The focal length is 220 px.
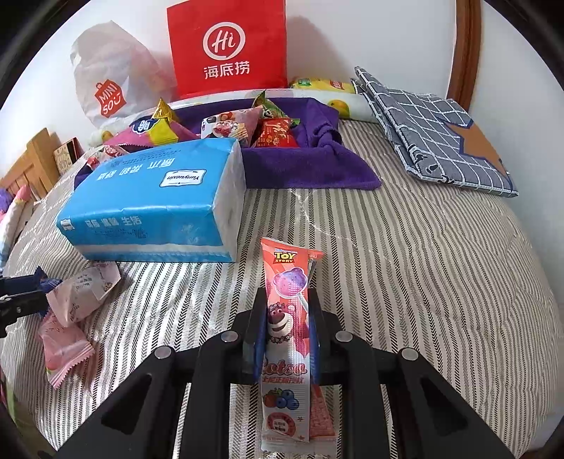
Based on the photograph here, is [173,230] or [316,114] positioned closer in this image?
[173,230]

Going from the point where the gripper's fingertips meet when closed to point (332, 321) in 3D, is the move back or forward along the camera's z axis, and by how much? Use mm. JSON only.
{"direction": "back", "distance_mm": 41}

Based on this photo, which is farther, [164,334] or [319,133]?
[319,133]

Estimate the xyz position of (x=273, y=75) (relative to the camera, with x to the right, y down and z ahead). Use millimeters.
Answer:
(-25, -308, 321)

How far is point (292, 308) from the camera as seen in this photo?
0.097 meters

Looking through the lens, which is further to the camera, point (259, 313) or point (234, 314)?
point (234, 314)

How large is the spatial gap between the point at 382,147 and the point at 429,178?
0.330 feet

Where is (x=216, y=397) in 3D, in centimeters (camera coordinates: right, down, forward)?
(-1.9, 4.4, 4.7)

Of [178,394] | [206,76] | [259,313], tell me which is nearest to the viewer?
[178,394]

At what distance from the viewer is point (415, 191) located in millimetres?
206

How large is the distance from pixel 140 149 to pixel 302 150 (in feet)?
0.594

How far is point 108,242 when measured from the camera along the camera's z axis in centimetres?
12.2

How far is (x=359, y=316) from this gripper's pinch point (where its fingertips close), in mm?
45

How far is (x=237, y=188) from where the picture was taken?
155mm

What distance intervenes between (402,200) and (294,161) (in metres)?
0.114

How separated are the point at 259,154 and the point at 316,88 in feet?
0.969

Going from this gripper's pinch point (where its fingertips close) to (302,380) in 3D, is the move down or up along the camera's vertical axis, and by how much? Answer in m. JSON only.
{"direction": "down", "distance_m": 0.023}

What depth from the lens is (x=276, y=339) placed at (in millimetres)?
90

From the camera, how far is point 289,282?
106 mm

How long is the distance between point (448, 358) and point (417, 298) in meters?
0.051

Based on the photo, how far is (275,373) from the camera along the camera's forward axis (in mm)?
81

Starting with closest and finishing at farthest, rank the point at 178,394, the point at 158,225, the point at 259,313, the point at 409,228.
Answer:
1. the point at 178,394
2. the point at 259,313
3. the point at 158,225
4. the point at 409,228

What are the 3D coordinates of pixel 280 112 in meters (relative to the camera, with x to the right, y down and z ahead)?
(-0.008, -0.179, 0.266)

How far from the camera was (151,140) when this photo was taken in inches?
7.53

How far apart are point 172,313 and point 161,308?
0.010m

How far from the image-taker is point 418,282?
13.6 cm

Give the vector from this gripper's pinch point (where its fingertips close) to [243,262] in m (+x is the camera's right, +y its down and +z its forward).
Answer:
(-0.031, -0.021, 0.019)
